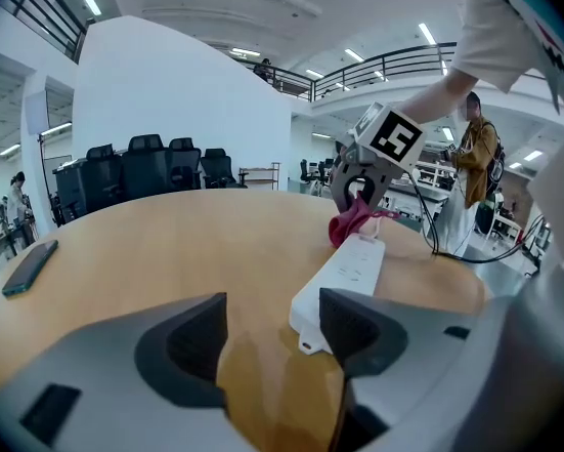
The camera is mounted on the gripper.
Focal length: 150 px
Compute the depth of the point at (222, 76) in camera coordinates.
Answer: 1852 mm
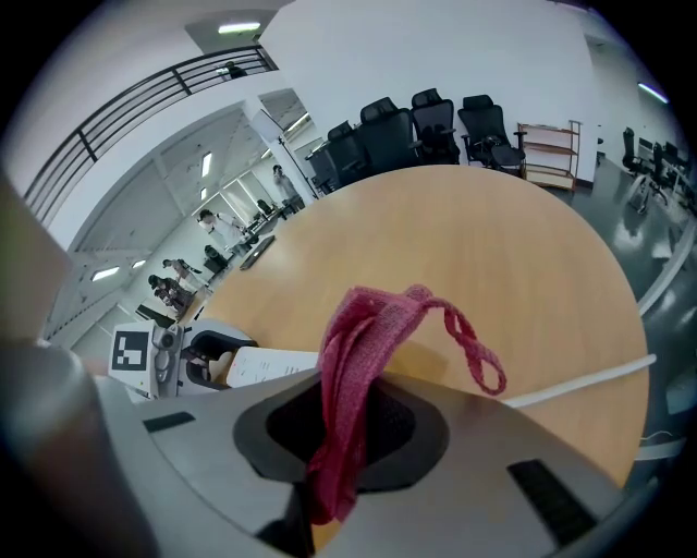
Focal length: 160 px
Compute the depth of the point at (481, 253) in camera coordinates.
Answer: 170 mm
